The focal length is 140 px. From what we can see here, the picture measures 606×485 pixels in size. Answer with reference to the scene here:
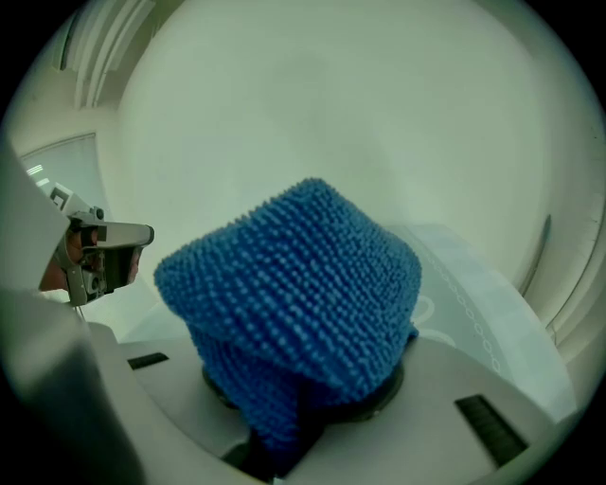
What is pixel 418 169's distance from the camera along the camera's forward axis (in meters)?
0.330

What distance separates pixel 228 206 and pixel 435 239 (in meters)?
0.771

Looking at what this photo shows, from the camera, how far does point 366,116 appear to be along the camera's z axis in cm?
31.0

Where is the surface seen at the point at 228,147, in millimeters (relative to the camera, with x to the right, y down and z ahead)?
(-298, -371, 465)

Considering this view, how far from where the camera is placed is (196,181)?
583 mm

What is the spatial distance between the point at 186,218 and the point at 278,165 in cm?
62.4

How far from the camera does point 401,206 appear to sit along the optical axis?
1.300 feet

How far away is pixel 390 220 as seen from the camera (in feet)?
1.396

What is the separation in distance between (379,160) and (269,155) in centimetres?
35.5

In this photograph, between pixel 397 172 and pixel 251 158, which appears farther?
pixel 251 158

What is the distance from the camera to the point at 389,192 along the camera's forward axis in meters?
0.390

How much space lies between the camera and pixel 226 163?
1.642 ft

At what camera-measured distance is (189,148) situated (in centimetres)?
50.8

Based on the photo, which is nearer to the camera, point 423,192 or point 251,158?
point 423,192

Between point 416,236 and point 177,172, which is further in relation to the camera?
point 177,172

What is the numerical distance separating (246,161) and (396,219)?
0.567 m

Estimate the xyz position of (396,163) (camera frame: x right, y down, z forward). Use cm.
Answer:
(26.8, -22.8, 34.6)
